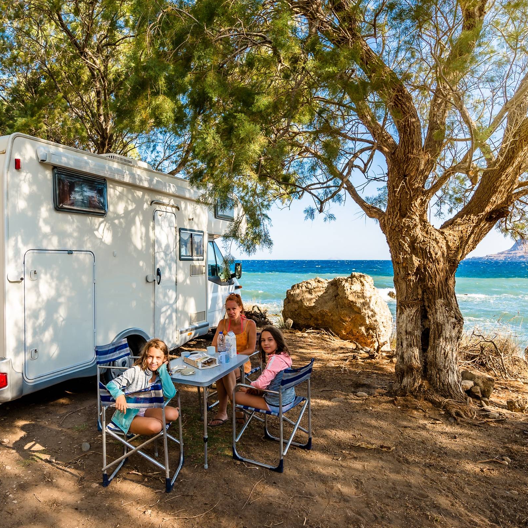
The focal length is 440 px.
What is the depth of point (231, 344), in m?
4.262
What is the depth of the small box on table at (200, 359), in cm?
402.0
